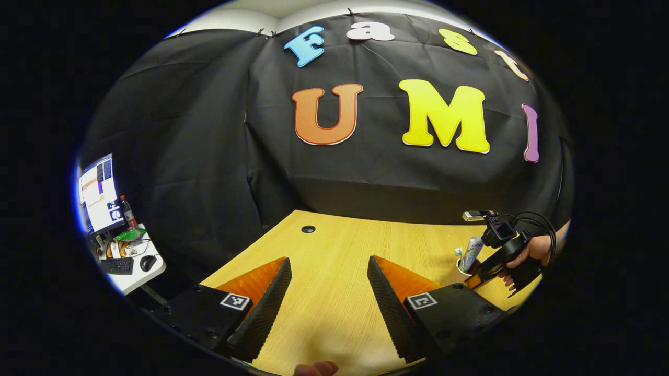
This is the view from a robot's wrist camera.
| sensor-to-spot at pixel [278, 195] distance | 0.671 meters |
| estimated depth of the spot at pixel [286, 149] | 0.605 meters |
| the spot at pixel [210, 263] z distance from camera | 0.515 meters |
